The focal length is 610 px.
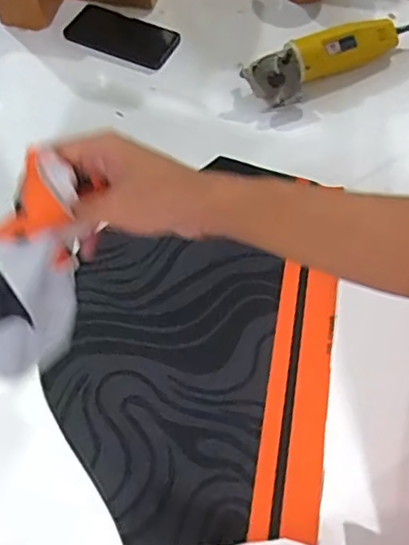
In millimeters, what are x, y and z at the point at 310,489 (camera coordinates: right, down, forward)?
(105, 208, 612)

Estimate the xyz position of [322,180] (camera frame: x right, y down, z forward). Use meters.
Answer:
(0.156, -0.122, 0.777)

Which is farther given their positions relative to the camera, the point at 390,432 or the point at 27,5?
the point at 27,5

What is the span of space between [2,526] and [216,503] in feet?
0.653

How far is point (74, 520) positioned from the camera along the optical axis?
62.6 cm

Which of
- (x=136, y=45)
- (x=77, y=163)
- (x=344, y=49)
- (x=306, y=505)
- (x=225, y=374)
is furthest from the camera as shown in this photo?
(x=136, y=45)

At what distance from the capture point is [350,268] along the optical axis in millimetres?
472

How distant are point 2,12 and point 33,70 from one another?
11.8 centimetres

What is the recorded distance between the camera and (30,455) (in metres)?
0.657

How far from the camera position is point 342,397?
2.118 ft

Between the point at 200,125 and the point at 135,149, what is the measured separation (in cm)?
41.0

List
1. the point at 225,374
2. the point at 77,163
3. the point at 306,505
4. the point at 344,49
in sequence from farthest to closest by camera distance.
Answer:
the point at 344,49, the point at 225,374, the point at 306,505, the point at 77,163

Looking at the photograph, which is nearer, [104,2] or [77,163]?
[77,163]

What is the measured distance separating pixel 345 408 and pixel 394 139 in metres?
0.382

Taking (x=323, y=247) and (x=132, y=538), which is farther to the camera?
(x=132, y=538)

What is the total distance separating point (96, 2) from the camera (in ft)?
3.128

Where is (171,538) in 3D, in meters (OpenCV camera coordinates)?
(-0.026, 0.242, 0.608)

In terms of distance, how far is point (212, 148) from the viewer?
2.679ft

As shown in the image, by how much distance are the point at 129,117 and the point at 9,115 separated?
18.3 cm

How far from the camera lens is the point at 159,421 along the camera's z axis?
0.651 metres

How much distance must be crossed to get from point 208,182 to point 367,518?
37.0 centimetres

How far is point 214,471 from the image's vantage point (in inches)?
24.69

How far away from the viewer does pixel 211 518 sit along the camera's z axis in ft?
2.012
